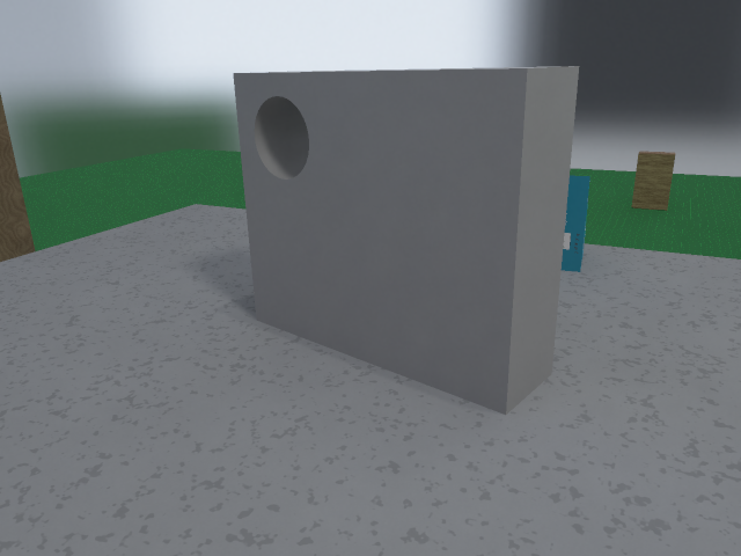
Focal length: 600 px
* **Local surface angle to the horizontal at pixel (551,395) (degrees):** 0°
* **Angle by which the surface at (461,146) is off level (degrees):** 90°
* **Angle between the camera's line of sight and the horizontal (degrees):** 20°
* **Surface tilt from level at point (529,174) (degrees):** 90°
